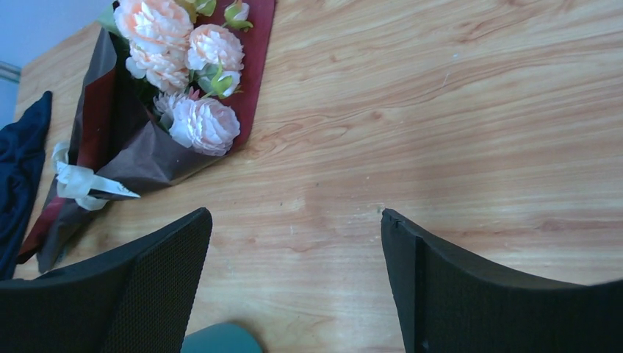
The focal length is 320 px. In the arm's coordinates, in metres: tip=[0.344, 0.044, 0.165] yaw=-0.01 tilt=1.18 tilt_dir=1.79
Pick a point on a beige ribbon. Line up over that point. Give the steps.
Beige ribbon: pixel (78, 180)
Going straight down, the gripper lands at: (382, 236)
Error right in the picture: about -0.337 m
Error up in the picture: about 0.067 m
Picture right, in the arm's axes = (cos(yaw), sin(yaw)) = (cos(-0.01), sin(-0.01)) = (1.000, -0.010)
Picture up, in the arm's axes = (-sin(yaw), cos(yaw)) = (0.010, 1.000)
Move = error right * picture right + error up * picture up = -0.337 * (1.000, -0.010) + 0.067 * (0.010, 1.000) = (-0.336, 0.070) m
Target = tip + move = (0.344, 0.044) + (-0.336, 0.070) = (0.008, 0.114) m
Length of the move = sqrt((-0.336)^2 + 0.070^2) = 0.343 m
Already lined up (within 0.02 m)? 0.343 >= 0.02, so no
